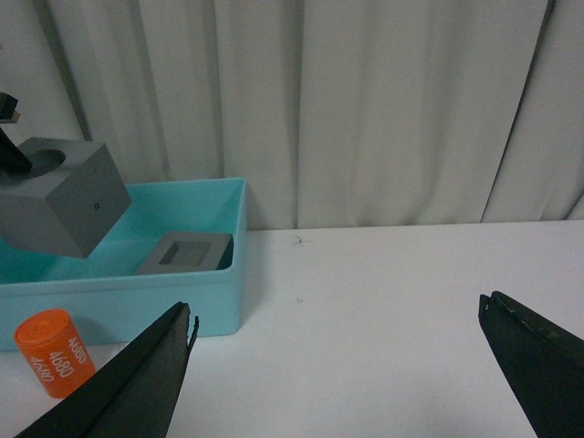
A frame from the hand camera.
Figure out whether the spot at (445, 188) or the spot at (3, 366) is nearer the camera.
The spot at (3, 366)

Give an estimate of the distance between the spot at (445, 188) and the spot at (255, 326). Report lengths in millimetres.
379 millimetres

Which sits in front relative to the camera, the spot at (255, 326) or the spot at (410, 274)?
The spot at (255, 326)

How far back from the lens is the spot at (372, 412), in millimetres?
347 millimetres

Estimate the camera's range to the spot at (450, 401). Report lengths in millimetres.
355 millimetres

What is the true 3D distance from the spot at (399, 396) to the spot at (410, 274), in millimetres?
200 millimetres

